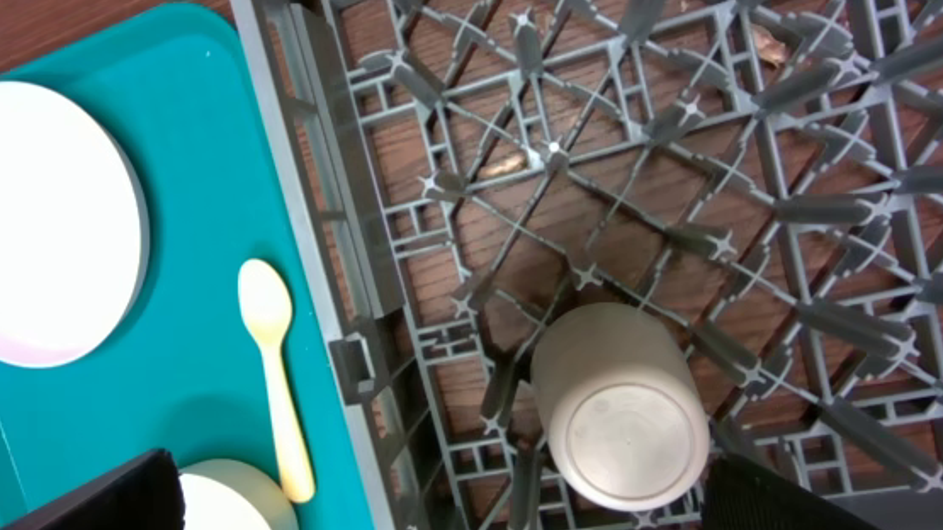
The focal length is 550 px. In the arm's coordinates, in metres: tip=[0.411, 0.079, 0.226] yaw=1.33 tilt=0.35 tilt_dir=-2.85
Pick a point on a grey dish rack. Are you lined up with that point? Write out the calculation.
Grey dish rack: at (889, 33)
Spot straight below the gripper: (512, 290)
Offset right in the image ≈ 0.173 m
Offset up in the image ≈ 0.129 m
Image right, in the arm's axes = (cos(yaw), sin(yaw)) = (cos(1.33), sin(1.33)) = (0.238, 0.971)
Image up, in the arm's axes = (-sin(yaw), cos(yaw)) = (-0.971, 0.238)
Move = offset right × image right + offset up × image up = 0.173 × (0.238, 0.971) + 0.129 × (-0.971, 0.238) = (-0.084, 0.199) m
New position = tip + move = (0.411, 0.079) + (-0.084, 0.199) = (0.327, 0.278) m
Distance to move = √((-0.084)² + 0.199²) = 0.216 m
Lined up (within 0.02 m)? 0.216 ≥ 0.02, so no
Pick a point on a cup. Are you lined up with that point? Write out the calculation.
Cup: at (621, 410)
Spot straight below the gripper: (512, 290)
Offset right in the image ≈ 0.045 m
Offset up in the image ≈ -0.025 m
Image right, in the arm's axes = (cos(yaw), sin(yaw)) = (cos(1.33), sin(1.33)) = (0.238, 0.971)
Image up, in the arm's axes = (-sin(yaw), cos(yaw)) = (-0.971, 0.238)
Move = offset right × image right + offset up × image up = 0.045 × (0.238, 0.971) + (-0.025) × (-0.971, 0.238) = (0.035, 0.038) m
New position = tip + move = (0.411, 0.079) + (0.035, 0.038) = (0.446, 0.117) m
Distance to move = √(0.035² + 0.038²) = 0.052 m
Lined up (within 0.02 m)? 0.052 ≥ 0.02, so no
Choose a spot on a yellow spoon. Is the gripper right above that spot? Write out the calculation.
Yellow spoon: at (262, 289)
Spot straight below the gripper: (512, 290)
Offset right in the image ≈ -0.152 m
Offset up in the image ≈ -0.004 m
Image right, in the arm's axes = (cos(yaw), sin(yaw)) = (cos(1.33), sin(1.33)) = (0.238, 0.971)
Image up, in the arm's axes = (-sin(yaw), cos(yaw)) = (-0.971, 0.238)
Move = offset right × image right + offset up × image up = -0.152 × (0.238, 0.971) + (-0.004) × (-0.971, 0.238) = (-0.032, -0.149) m
New position = tip + move = (0.411, 0.079) + (-0.032, -0.149) = (0.379, -0.070) m
Distance to move = √((-0.032)² + (-0.149)²) = 0.152 m
Lined up (within 0.02 m)? 0.152 ≥ 0.02, so no
